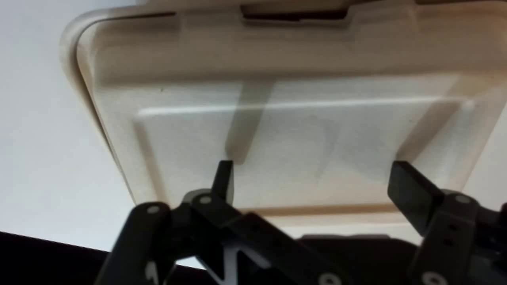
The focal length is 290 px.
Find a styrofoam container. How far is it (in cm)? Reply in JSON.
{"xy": [309, 99], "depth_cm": 13.5}
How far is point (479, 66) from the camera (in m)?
0.127
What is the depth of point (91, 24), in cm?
16.1
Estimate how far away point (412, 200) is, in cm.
13.7
